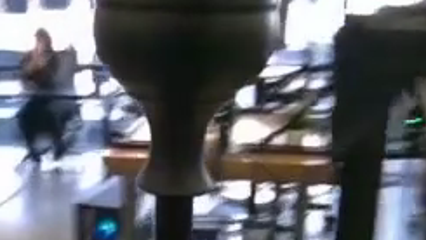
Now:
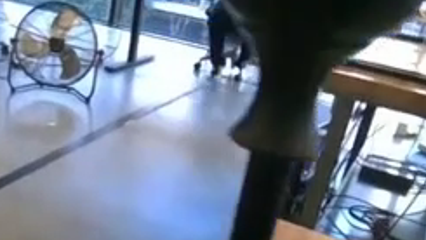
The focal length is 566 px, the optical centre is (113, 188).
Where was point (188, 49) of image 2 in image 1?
[14, 151]
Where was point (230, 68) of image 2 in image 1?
[49, 163]
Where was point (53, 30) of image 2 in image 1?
out of view
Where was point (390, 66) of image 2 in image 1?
hidden
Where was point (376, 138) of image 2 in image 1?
hidden
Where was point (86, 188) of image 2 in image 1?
out of view
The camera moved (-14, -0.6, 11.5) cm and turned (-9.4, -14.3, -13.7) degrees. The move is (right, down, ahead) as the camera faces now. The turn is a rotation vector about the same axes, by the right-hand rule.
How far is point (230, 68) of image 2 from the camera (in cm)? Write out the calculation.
Same point in image 1: (49, 163)
Lens distortion: small
With the camera's turn undone = (49, 163) rotated by (9.4, 14.3, 13.7) degrees = (210, 71)
Parallax in x = 210 - 230 = -20 px
Pixels from centre = 210 - 113 = 97 px
Depth = (focal length * move right - pixels from centre * move ahead) / parallax = (566 * (-14) - 97 * 11.5) / (-20) = (-7924 - 1115.5) / (-20) = -9039.5 / (-20) = 452.0 cm
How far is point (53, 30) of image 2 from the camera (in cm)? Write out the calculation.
Same point in image 1: out of view, so can't triangulate
Depth by eye ≈ 383.0 cm
